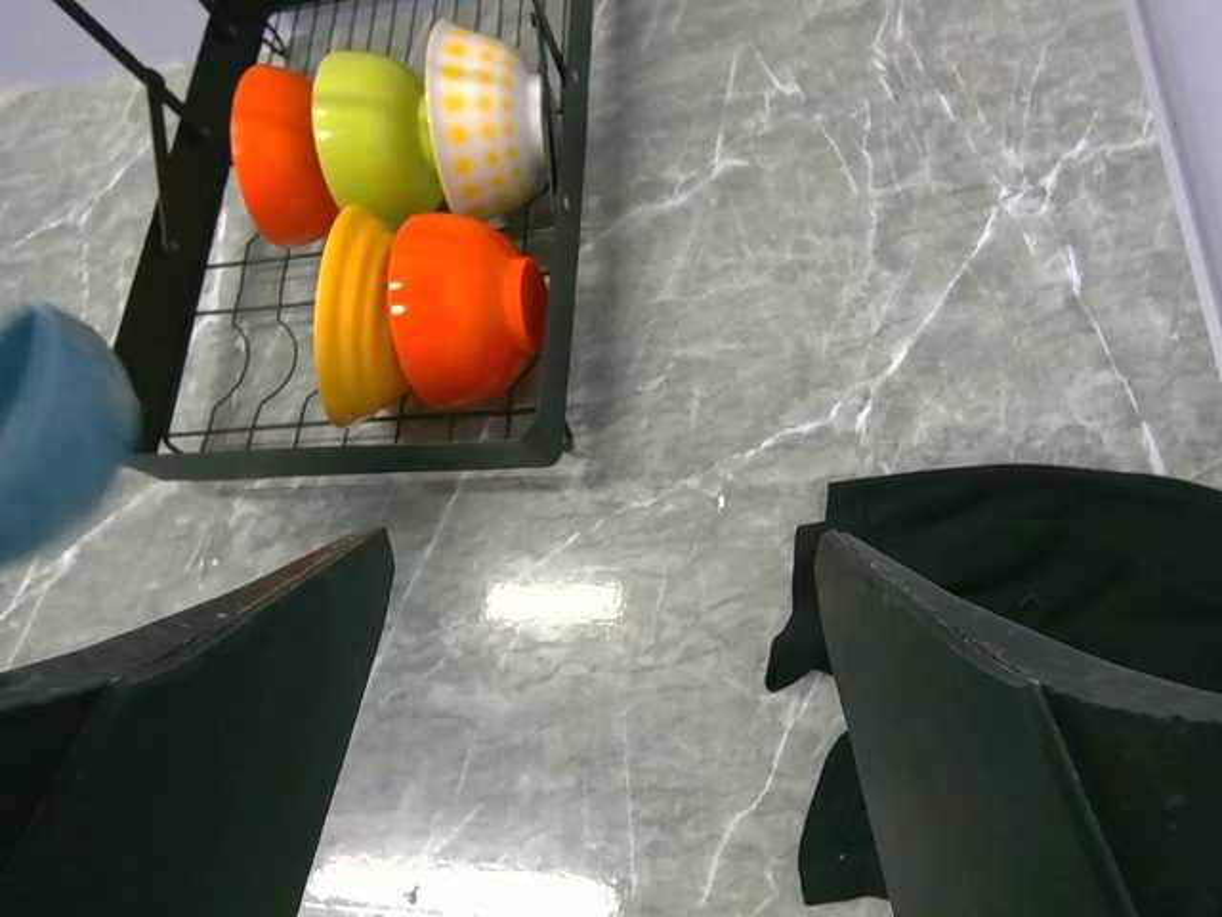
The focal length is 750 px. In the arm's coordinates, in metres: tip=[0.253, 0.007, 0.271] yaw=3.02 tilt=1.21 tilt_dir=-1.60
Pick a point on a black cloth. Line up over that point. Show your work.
Black cloth: at (1096, 558)
Spot straight below the gripper: (743, 646)
Gap right in the image ≈ 0.169 m
Gap up in the image ≈ 0.036 m
Image right, in the arm's axes = (cos(yaw), sin(yaw)) = (cos(3.02), sin(3.02)) = (-0.993, 0.121)
Image up, in the arm's axes = (-sin(yaw), cos(yaw)) = (-0.121, -0.993)
Move = gap right * image right + gap up * image up = 0.169 * (-0.993, 0.121) + 0.036 * (-0.121, -0.993) = (-0.172, -0.015) m
New position = tip + move = (0.253, 0.007) + (-0.172, -0.015) = (0.081, -0.008) m
Distance to move = sqrt((-0.172)^2 + (-0.015)^2) = 0.173 m
Lined up before the move (within 0.02 m)? 0.173 >= 0.02, so no
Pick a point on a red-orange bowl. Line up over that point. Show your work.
Red-orange bowl: at (281, 186)
Spot straight below the gripper: (743, 646)
Gap right in the image ≈ -0.258 m
Gap up in the image ≈ 0.269 m
Image right, in the arm's axes = (cos(yaw), sin(yaw)) = (cos(3.02), sin(3.02)) = (-0.993, 0.121)
Image up, in the arm's axes = (-sin(yaw), cos(yaw)) = (-0.121, -0.993)
Move = gap right * image right + gap up * image up = -0.258 * (-0.993, 0.121) + 0.269 * (-0.121, -0.993) = (0.224, -0.298) m
New position = tip + move = (0.253, 0.007) + (0.224, -0.298) = (0.477, -0.291) m
Distance to move = sqrt(0.224^2 + (-0.298)^2) = 0.373 m
Lined up before the move (within 0.02 m)? 0.373 >= 0.02, so no
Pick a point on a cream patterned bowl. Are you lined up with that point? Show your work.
Cream patterned bowl: at (485, 100)
Spot straight below the gripper: (743, 646)
Gap right in the image ≈ -0.116 m
Gap up in the image ≈ 0.285 m
Image right, in the arm's axes = (cos(yaw), sin(yaw)) = (cos(3.02), sin(3.02)) = (-0.993, 0.121)
Image up, in the arm's axes = (-sin(yaw), cos(yaw)) = (-0.121, -0.993)
Move = gap right * image right + gap up * image up = -0.116 * (-0.993, 0.121) + 0.285 * (-0.121, -0.993) = (0.081, -0.297) m
New position = tip + move = (0.253, 0.007) + (0.081, -0.297) = (0.334, -0.290) m
Distance to move = sqrt(0.081^2 + (-0.297)^2) = 0.308 m
Lined up (within 0.02 m)? 0.308 >= 0.02, so no
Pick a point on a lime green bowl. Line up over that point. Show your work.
Lime green bowl: at (371, 113)
Spot straight below the gripper: (743, 646)
Gap right in the image ≈ -0.190 m
Gap up in the image ≈ 0.294 m
Image right, in the arm's axes = (cos(yaw), sin(yaw)) = (cos(3.02), sin(3.02)) = (-0.993, 0.121)
Image up, in the arm's axes = (-sin(yaw), cos(yaw)) = (-0.121, -0.993)
Move = gap right * image right + gap up * image up = -0.190 * (-0.993, 0.121) + 0.294 * (-0.121, -0.993) = (0.153, -0.315) m
New position = tip + move = (0.253, 0.007) + (0.153, -0.315) = (0.406, -0.308) m
Distance to move = sqrt(0.153^2 + (-0.315)^2) = 0.350 m
Lined up before the move (within 0.02 m)? 0.350 >= 0.02, so no
